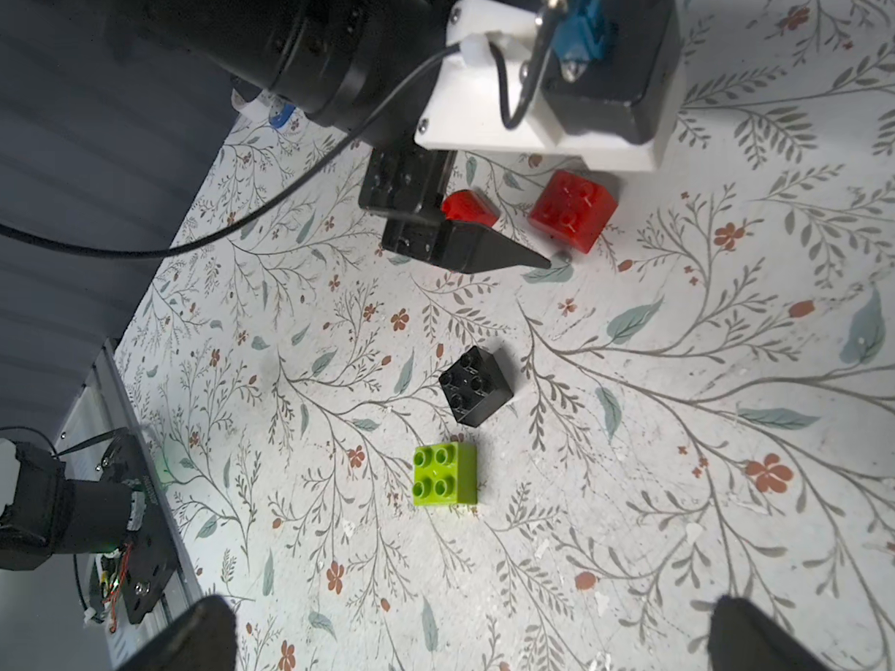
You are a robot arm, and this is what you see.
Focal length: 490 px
Q: Would a straight approach by the gripper come within 4 cm of the red lego brick seen at column 574, row 207?
[a] No
[b] Yes
A: [a] No
Q: Is the lime green brick seen at column 443, row 485 to the left of the fingers?
[a] No
[b] Yes
A: [b] Yes
Q: If someone slid the lime green brick seen at column 443, row 485 over to the red lego brick seen at column 574, row 207, would it travel up or down in the frame?
[a] up
[b] down
A: [a] up
